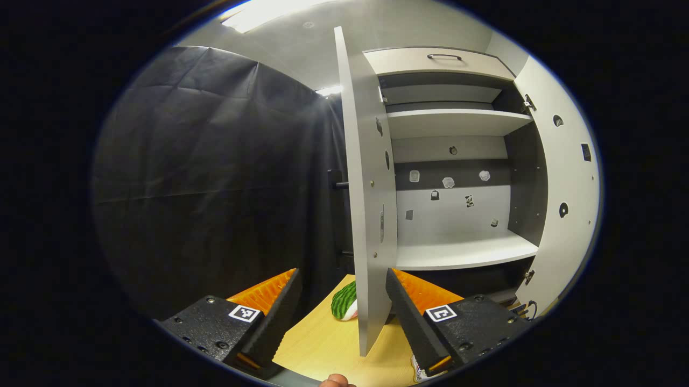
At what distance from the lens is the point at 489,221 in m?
0.468

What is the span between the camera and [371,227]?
19.1 cm

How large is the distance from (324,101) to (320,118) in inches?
7.60

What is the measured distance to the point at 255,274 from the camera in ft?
1.627

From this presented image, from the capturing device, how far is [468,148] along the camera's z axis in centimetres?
48.2

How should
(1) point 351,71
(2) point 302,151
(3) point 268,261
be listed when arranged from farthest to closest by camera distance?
(2) point 302,151 → (3) point 268,261 → (1) point 351,71

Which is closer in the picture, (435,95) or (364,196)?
(364,196)

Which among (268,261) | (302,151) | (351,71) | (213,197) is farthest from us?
(302,151)

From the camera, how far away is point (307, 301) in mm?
698

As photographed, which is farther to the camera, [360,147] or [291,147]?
[291,147]

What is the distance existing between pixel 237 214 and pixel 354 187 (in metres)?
0.474

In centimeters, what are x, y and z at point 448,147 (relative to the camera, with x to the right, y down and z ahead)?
(37.3, -19.8, 51.1)

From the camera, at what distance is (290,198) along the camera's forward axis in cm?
70.7

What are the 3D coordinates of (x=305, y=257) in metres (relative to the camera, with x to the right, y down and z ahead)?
(-0.182, 0.330, 0.745)

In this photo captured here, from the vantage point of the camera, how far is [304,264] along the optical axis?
733 millimetres

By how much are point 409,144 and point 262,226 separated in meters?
0.627

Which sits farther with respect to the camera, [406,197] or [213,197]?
[406,197]

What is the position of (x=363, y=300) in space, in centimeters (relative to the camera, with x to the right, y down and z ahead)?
(2.4, 15.0, 18.0)

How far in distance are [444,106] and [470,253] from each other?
2.004 ft

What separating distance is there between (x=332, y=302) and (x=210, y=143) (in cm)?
81.5

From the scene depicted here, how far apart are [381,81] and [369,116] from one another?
0.356m

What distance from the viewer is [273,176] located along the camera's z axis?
626 millimetres

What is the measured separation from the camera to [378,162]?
22.9 cm
